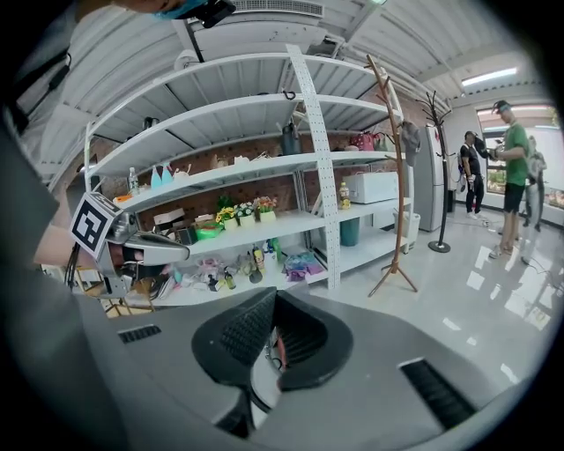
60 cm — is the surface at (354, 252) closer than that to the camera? No
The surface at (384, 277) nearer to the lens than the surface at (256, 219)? Yes
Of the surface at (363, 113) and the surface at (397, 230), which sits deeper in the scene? surface at (397, 230)
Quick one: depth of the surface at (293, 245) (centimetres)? 152.8
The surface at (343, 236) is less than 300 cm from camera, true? Yes
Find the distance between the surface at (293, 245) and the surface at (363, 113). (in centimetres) 152.8
